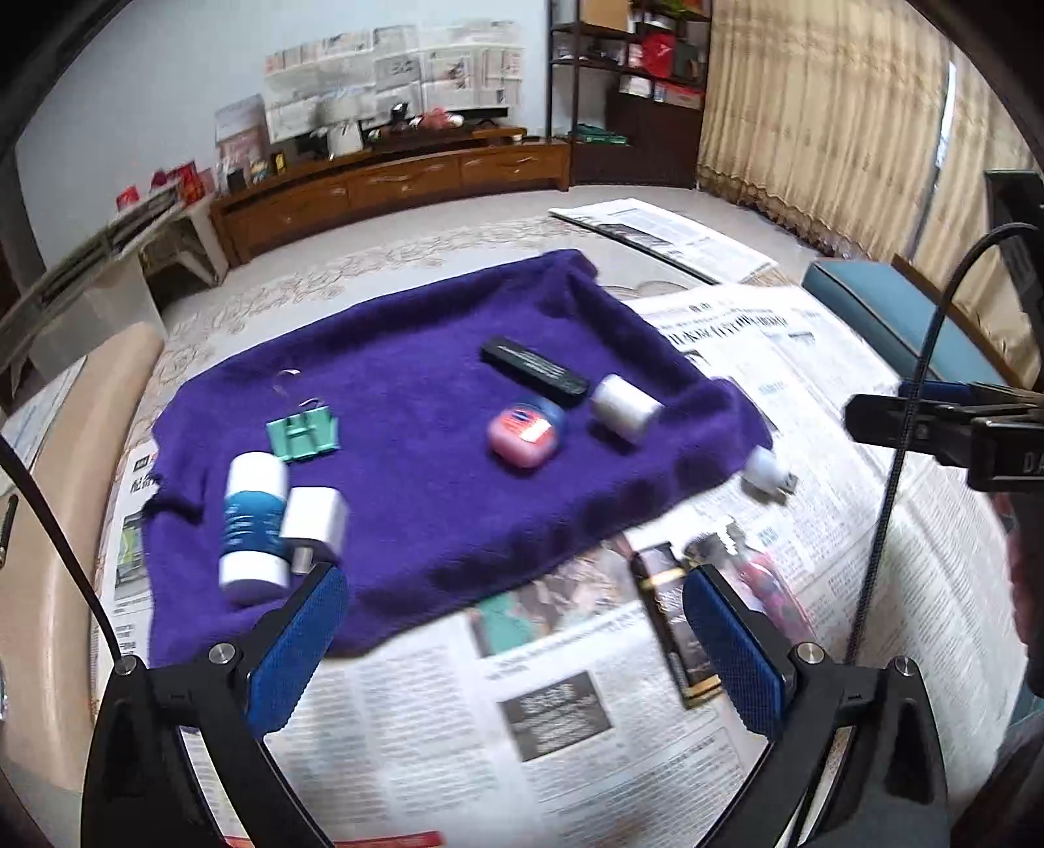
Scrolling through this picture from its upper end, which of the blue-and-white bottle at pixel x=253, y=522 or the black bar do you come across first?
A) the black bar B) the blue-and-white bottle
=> A)
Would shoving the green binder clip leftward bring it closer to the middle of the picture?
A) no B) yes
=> A)
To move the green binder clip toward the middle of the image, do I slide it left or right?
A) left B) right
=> B)
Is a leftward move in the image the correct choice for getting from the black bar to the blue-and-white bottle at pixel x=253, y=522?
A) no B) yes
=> B)
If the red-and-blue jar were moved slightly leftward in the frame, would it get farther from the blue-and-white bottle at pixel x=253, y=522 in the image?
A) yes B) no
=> B)
